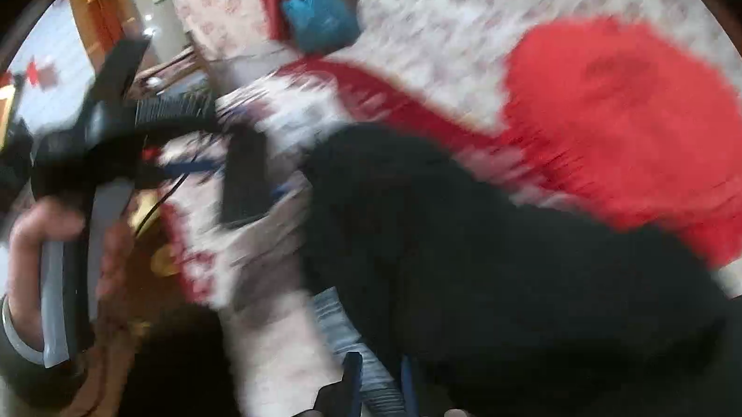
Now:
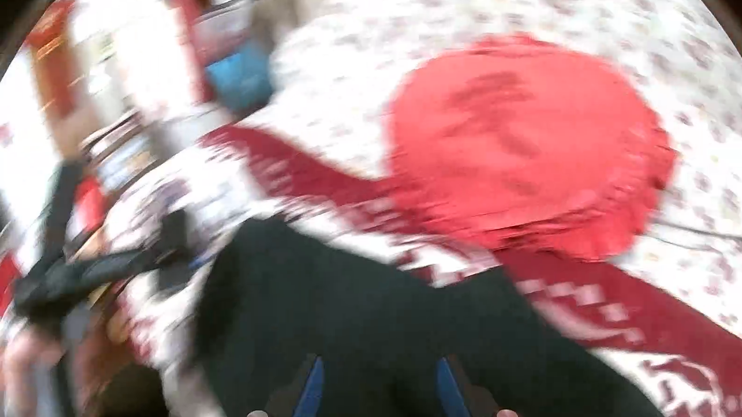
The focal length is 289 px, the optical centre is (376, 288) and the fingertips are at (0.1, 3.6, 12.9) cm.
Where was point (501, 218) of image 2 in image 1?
[641, 197]
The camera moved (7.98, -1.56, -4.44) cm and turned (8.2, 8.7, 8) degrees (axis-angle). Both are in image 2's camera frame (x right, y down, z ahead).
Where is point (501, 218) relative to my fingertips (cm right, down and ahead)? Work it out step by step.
Same point in image 1: (641, 197)
Lens distortion: too large to triangulate
Estimated depth: about 28.1 cm
Right of the camera: about 13.4 cm
Down from the camera: about -7.4 cm
From the fingertips = (right, down, depth) - fingertips = (13.4, -7.4, 28.1) - (0.1, 3.6, 12.9) = (13.3, -11.0, 15.2) cm
Between the fingers? no
